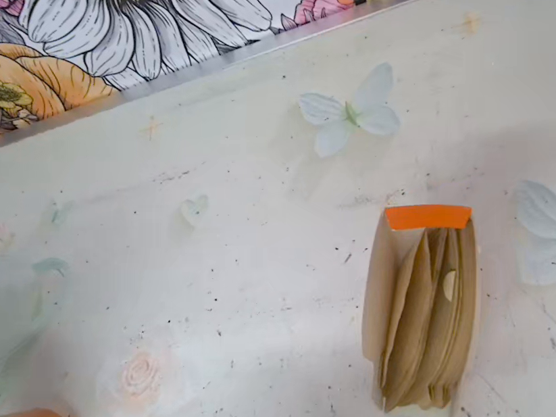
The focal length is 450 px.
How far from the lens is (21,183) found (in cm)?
64.5

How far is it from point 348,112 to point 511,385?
28.1 centimetres

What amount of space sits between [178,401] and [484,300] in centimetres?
27.8

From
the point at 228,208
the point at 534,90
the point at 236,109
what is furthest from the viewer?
the point at 236,109

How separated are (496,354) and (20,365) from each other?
0.476 m

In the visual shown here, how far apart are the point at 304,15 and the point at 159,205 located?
0.891 feet

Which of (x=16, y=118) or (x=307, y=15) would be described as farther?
(x=16, y=118)

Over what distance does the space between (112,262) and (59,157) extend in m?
0.192

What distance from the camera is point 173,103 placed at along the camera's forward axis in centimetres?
58.3

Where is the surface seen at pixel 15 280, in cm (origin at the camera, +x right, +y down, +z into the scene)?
(-29.8, 7.9, 57.5)

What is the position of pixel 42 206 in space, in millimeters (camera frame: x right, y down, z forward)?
(-282, -1, 606)

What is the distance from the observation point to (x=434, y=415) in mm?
318

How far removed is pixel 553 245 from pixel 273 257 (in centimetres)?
24.3

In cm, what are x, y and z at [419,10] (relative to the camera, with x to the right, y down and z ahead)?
(15.4, -19.8, 47.5)

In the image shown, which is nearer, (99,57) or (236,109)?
(236,109)

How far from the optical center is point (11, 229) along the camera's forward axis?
61.5 centimetres

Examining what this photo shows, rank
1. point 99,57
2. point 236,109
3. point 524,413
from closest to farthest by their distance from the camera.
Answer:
1. point 524,413
2. point 236,109
3. point 99,57

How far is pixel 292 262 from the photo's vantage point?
1.386 ft

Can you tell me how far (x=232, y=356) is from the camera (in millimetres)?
412

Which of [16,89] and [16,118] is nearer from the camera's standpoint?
[16,89]

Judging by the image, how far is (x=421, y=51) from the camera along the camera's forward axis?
454 millimetres

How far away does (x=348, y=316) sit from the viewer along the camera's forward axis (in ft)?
1.240

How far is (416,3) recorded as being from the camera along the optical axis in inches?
18.86
